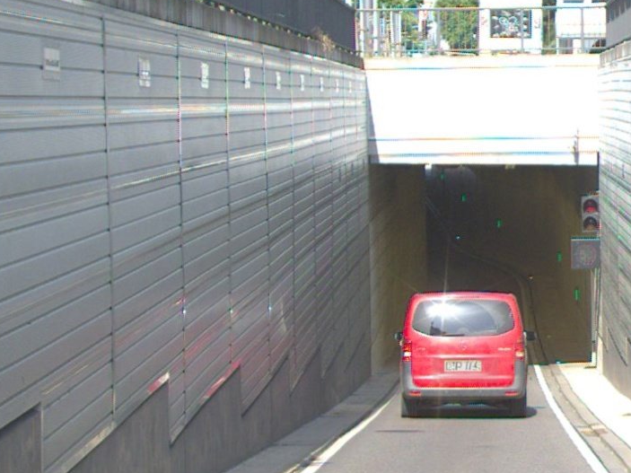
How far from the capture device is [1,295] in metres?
14.8

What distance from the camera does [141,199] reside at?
20.3 meters

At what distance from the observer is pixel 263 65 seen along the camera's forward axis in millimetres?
31291

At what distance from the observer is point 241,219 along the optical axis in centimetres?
2794

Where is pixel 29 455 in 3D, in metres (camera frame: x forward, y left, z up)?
(15.54, 1.44, -1.09)

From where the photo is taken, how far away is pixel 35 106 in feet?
52.3

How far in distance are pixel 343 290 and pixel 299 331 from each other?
9182mm

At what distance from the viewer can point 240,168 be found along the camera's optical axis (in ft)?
92.7

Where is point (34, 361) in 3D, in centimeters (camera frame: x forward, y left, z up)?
(1568, 142, -63)

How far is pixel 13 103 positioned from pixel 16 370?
1303 millimetres

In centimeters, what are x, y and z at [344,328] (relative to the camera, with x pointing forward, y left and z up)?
(4452, -41, -132)

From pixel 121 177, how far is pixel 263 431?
11.1 m

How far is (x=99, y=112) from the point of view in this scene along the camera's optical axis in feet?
60.3

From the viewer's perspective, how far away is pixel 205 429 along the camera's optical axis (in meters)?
24.2

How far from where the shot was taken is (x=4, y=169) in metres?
14.9
